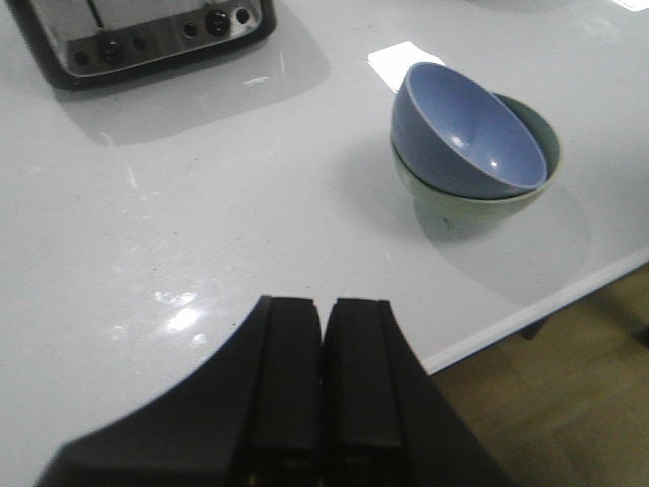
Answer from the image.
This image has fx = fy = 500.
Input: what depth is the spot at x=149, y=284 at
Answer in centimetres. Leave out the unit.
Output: 39.5
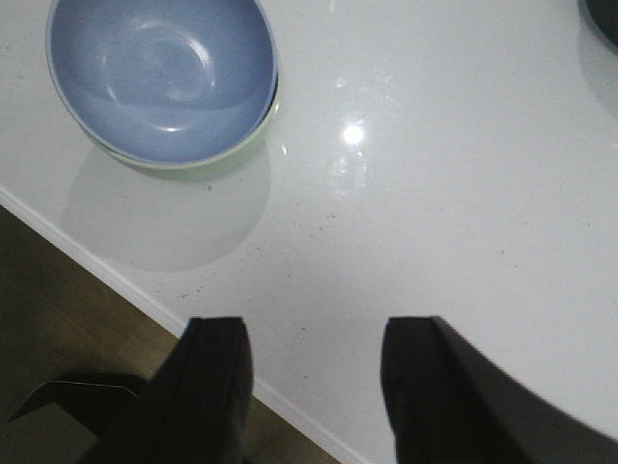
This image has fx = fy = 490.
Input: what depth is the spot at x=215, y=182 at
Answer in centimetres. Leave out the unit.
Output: 35.0
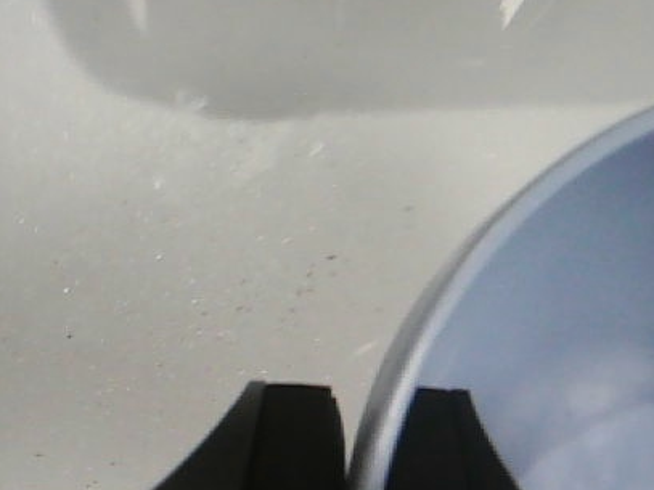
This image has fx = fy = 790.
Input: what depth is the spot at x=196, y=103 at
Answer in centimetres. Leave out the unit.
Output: 27.0
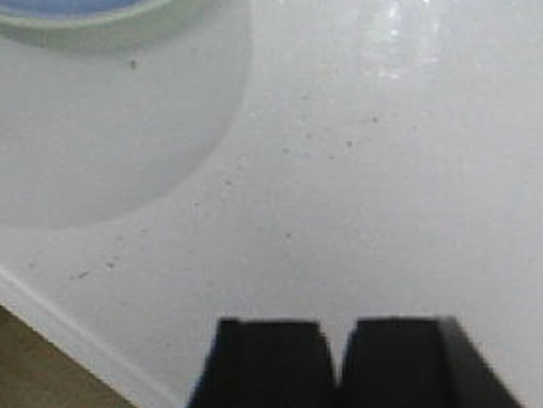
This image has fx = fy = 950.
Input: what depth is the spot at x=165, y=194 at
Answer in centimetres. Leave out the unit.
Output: 33.4
